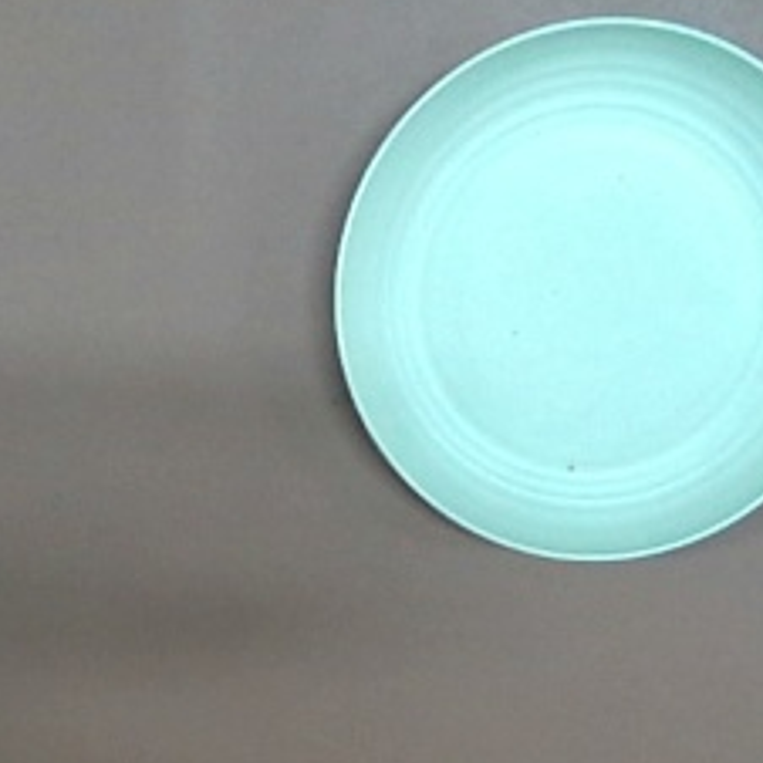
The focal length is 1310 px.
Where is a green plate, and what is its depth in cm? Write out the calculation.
Location: (602, 288)
Opposite edges: (606, 18), (606, 558)
Size in pixels = 558 - 18 = 540 px
Real size: about 22.8 cm
Depth = focal length * real size / size in pixels = 1310 * 22.8 / 540 = 55.3 cm
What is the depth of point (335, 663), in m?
0.625
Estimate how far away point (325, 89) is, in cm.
55.6
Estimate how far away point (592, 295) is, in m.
0.569
